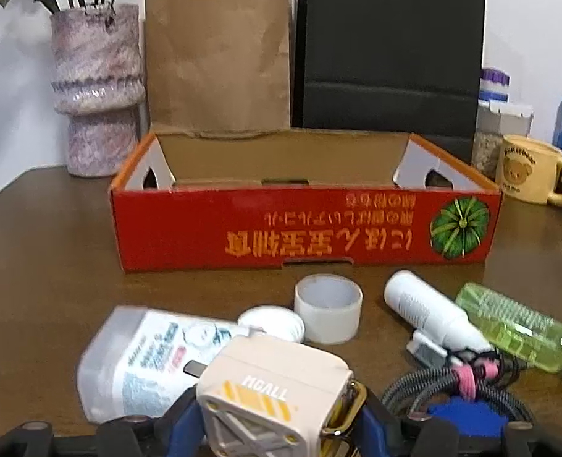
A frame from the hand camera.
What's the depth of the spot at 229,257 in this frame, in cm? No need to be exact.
37 cm.
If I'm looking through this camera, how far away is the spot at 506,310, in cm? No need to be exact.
28 cm.
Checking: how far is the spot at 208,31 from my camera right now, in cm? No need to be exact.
60 cm.
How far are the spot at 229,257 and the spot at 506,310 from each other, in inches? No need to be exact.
8 in.
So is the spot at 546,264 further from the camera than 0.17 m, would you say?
Yes.
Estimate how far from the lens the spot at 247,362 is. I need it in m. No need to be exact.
0.14 m.
